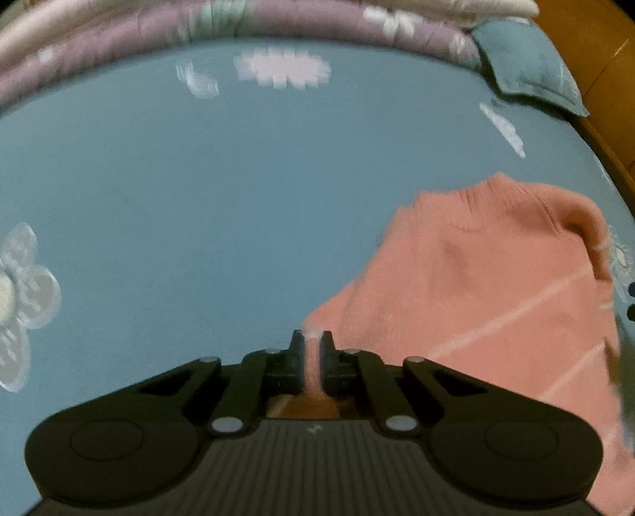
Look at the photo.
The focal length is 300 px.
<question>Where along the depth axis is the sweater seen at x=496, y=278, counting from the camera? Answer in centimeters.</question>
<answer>Depth: 22 centimeters.</answer>
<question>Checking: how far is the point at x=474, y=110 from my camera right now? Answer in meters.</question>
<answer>I'd estimate 0.41 meters.</answer>
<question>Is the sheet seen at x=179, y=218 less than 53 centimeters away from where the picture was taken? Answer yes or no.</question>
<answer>Yes</answer>
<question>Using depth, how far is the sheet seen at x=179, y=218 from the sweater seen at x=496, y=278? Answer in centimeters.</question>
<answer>They're about 27 centimeters apart.</answer>
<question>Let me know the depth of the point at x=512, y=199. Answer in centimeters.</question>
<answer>24 centimeters, roughly.</answer>
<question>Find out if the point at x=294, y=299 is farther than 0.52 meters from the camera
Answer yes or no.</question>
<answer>No</answer>
